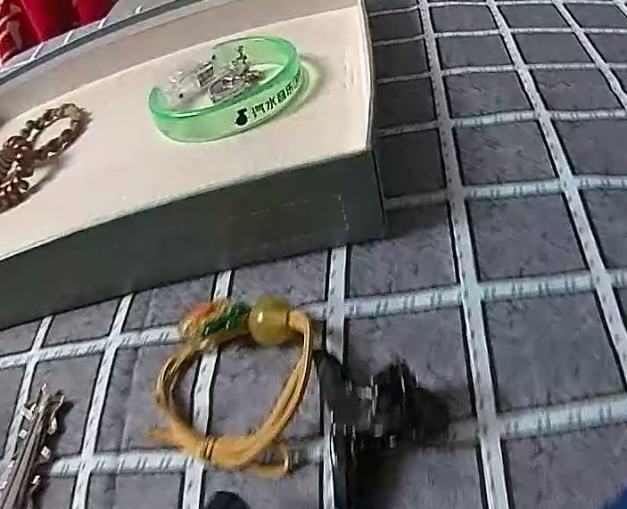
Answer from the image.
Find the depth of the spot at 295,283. Measured from the camera, the spot at 295,283 is 6.8 inches away.
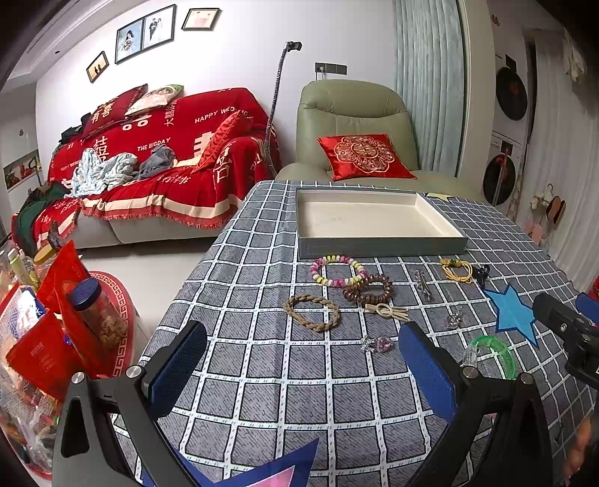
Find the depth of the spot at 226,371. Measured from the camera, the spot at 226,371 is 7.5 inches away.
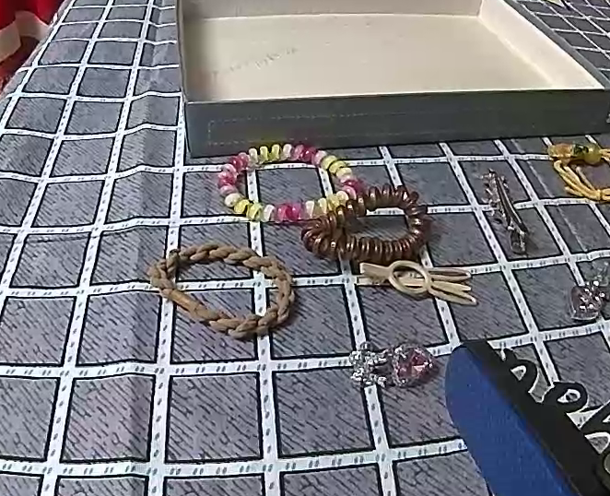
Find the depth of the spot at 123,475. Measured from the camera, the spot at 123,475 is 7.0 inches away.
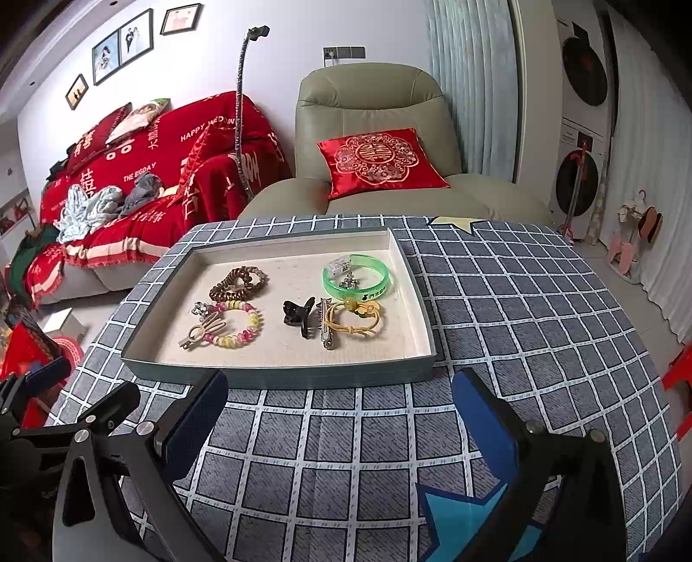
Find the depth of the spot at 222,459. Measured from the camera, the spot at 222,459 is 6.2 inches away.
